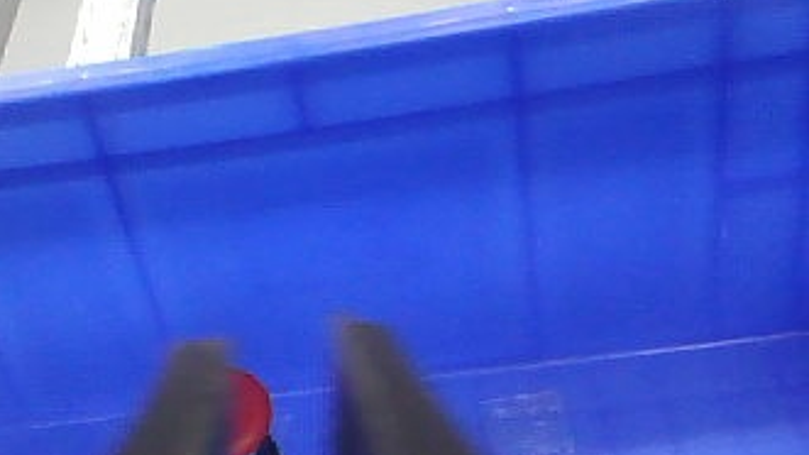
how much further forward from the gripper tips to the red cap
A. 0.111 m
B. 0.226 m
B

